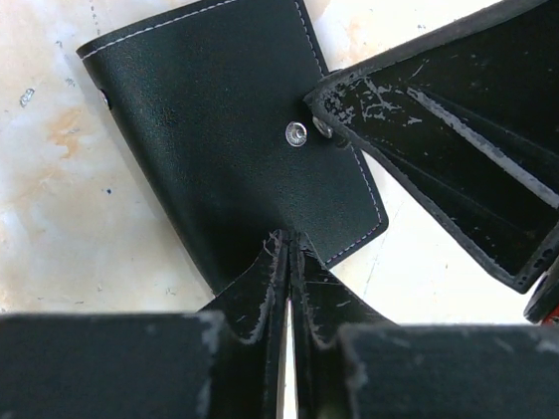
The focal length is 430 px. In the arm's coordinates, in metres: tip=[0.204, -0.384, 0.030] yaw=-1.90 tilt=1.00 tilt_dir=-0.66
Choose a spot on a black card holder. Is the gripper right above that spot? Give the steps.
Black card holder: pixel (206, 72)
Spot straight below the gripper: (266, 238)
Error right in the image ≈ -0.030 m
Error up in the image ≈ 0.055 m
Image right, in the arm's axes = (cos(yaw), sin(yaw)) = (cos(-1.90), sin(-1.90)) = (-0.323, -0.946)
Image up, in the arm's axes = (-sin(yaw), cos(yaw)) = (0.946, -0.323)
Move = error right × image right + error up × image up = -0.030 × (-0.323, -0.946) + 0.055 × (0.946, -0.323) = (0.062, 0.011) m
Goal = tip + move = (0.204, -0.384) + (0.062, 0.011) = (0.266, -0.373) m
Distance to move = √(0.062² + 0.011²) = 0.063 m
Lined up (within 0.02 m)? 0.063 ≥ 0.02, so no
